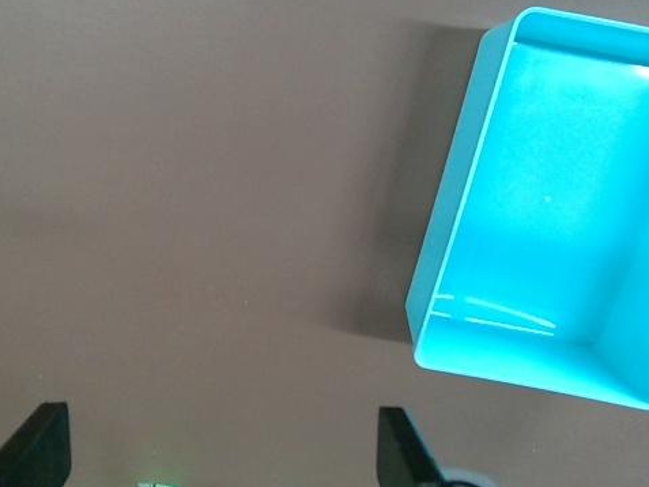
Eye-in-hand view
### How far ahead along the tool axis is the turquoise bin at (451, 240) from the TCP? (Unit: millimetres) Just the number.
298

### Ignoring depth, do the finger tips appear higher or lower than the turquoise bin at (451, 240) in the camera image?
lower

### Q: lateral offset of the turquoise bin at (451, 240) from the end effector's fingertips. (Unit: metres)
0.178 right

